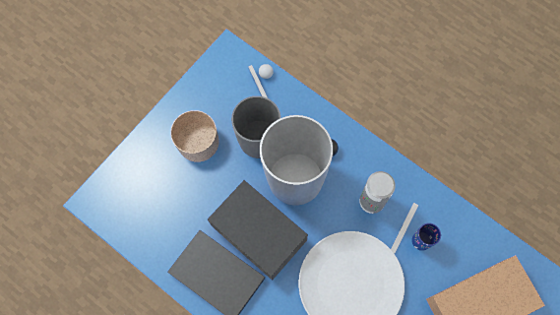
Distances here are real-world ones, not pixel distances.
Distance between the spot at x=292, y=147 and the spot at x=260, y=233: 19.9 cm
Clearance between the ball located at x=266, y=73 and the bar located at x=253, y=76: 0.7 cm
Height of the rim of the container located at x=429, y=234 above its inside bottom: 7.3 cm
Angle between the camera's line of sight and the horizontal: 72 deg
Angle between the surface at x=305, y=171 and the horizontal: 0 deg
